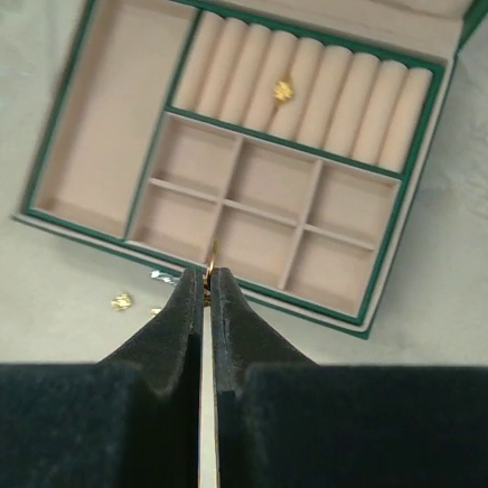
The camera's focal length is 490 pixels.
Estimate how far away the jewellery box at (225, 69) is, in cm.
29.3
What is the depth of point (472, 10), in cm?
26.1
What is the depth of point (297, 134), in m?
0.29
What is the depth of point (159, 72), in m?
0.31
